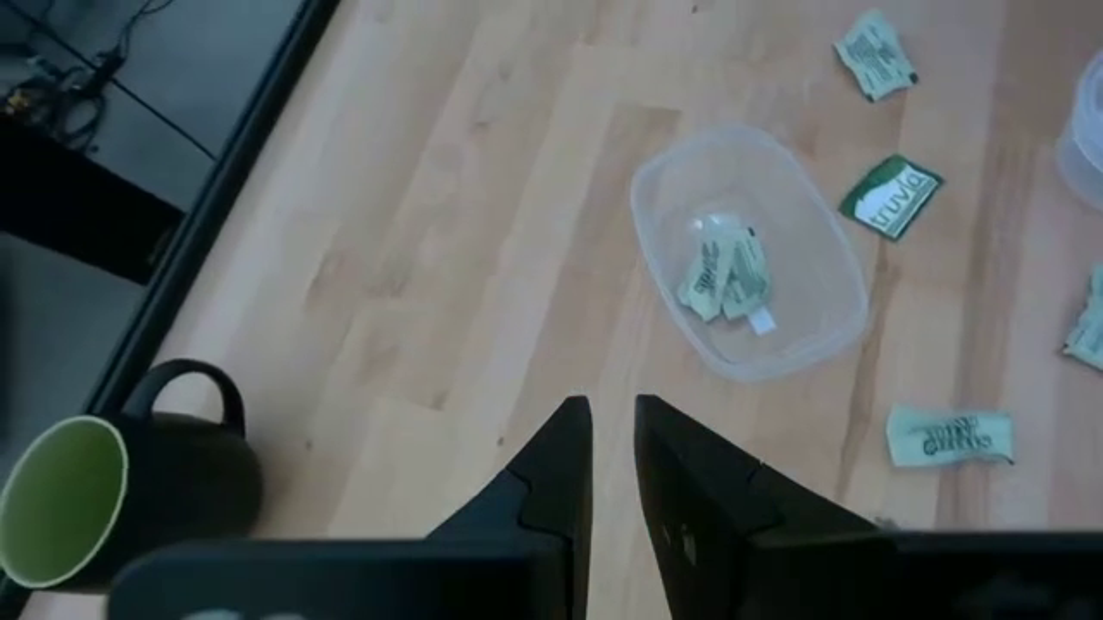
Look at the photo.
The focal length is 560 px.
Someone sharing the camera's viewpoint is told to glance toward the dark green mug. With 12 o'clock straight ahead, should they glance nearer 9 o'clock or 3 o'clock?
9 o'clock
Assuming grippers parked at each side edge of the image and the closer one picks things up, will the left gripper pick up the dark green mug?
yes
